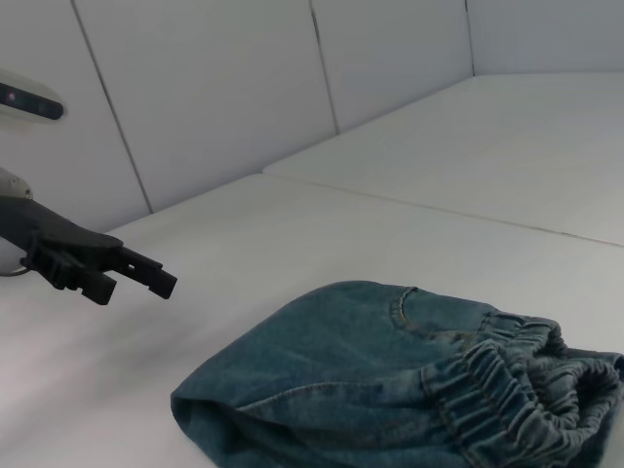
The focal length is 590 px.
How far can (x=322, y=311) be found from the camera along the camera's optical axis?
1.514 feet

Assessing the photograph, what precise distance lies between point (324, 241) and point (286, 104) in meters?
0.412

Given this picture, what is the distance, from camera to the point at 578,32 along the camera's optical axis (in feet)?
3.388

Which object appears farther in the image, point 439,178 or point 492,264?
point 439,178

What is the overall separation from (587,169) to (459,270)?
0.258 m

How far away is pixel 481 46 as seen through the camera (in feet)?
3.923

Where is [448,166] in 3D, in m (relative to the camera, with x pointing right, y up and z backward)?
(0.180, 0.095, -0.818)

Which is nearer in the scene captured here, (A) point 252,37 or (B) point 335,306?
(B) point 335,306

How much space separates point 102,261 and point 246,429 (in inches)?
7.67

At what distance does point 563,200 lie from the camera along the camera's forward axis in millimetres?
629

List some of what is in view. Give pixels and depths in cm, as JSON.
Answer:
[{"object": "shorts", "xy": [390, 389], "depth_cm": 31.9}]

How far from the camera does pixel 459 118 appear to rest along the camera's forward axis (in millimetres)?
1026

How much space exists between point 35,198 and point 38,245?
0.422m

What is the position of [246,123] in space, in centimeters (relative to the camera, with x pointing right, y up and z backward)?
(-12.0, 18.6, -98.3)

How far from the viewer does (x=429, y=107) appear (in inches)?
45.15

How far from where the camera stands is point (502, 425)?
296mm

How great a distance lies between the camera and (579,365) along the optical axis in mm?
334

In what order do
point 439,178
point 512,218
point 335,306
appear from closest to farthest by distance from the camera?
point 335,306 < point 512,218 < point 439,178
